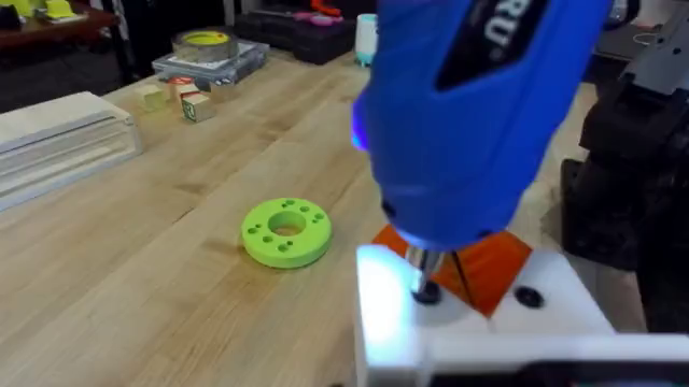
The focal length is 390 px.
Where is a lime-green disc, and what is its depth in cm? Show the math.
Position in the image: (285, 225)
Endpoints: (241, 233), (331, 233)
Size in the image = 331 − 241 = 90 px
True size ≈ 8.6 cm
Depth = focal length × true size ÷ size in the image = 390 × 8.6 ÷ 90 = 37.3 cm
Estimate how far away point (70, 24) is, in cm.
125.1
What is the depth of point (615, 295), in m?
0.371
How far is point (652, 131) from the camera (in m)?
0.352
